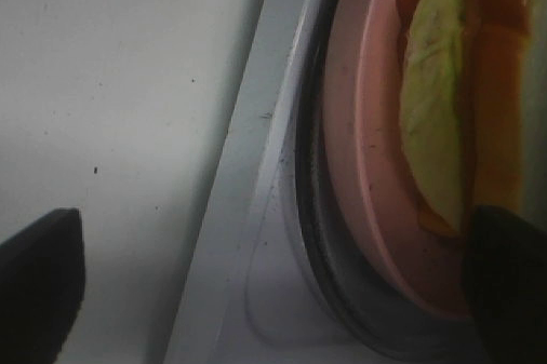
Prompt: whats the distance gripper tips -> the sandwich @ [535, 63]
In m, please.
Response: 0.149

